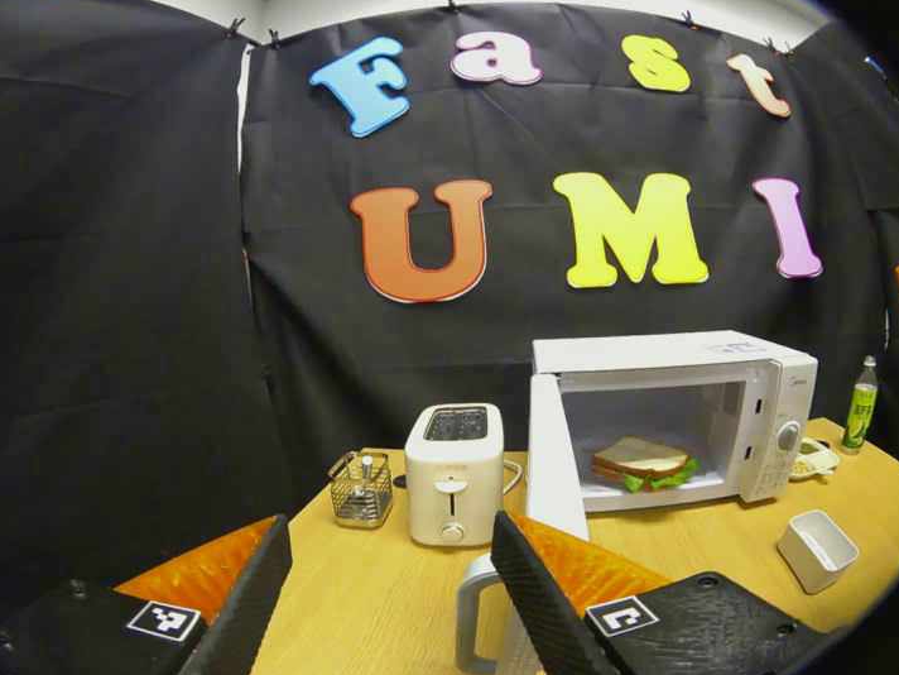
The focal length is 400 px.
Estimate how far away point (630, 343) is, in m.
0.542
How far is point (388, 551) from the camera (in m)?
0.446
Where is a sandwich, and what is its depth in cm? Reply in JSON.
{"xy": [640, 464], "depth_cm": 44.9}
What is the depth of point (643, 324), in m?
0.742
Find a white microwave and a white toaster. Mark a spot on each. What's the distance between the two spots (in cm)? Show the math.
White microwave: pixel (668, 363), depth ≈ 39.0 cm
White toaster: pixel (453, 472), depth ≈ 42.0 cm
Offset in the image plane ≈ 28.4 cm
Depth offset = 42.0 - 39.0 = 3.0 cm
Total distance = √(offset in the image plane² + depth offset²) = √(28.4² + 3.0²) = 28.6 cm
